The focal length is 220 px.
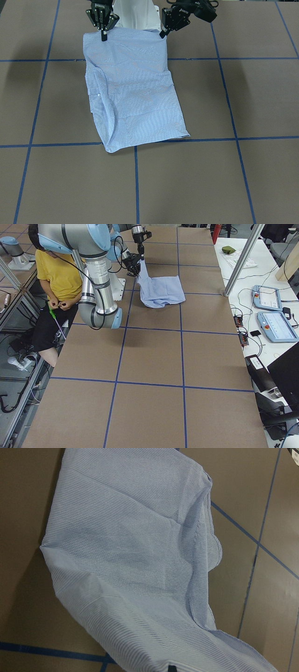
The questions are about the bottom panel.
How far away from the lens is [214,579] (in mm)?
551

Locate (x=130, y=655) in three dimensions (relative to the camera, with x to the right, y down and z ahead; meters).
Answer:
(-0.017, 0.084, 0.193)

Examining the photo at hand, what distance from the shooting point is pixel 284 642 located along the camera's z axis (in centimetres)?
80.2

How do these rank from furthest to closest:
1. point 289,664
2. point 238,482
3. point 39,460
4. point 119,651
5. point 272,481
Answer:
point 289,664, point 272,481, point 238,482, point 39,460, point 119,651

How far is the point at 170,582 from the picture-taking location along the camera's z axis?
1.448ft

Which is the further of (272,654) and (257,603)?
(272,654)

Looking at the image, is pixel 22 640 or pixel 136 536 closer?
pixel 22 640

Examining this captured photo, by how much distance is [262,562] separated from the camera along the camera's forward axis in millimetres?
695

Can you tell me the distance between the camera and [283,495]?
776 mm

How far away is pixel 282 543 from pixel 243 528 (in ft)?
0.84

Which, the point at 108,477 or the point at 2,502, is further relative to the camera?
the point at 108,477

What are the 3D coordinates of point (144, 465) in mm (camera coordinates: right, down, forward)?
(-11, -180, 409)

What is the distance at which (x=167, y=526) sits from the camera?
1.452 feet

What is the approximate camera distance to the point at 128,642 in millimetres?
200

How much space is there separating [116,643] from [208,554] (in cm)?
36.7

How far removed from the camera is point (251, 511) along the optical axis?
2.132 ft

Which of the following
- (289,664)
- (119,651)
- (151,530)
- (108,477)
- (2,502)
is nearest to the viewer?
(119,651)

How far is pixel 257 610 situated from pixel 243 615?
7.2 cm

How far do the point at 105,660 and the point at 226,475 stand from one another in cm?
52.5

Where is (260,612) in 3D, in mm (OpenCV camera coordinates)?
(353, 164, 692)

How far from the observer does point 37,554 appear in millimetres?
311

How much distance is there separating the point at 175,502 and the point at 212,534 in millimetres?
133

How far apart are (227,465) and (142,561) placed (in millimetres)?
378
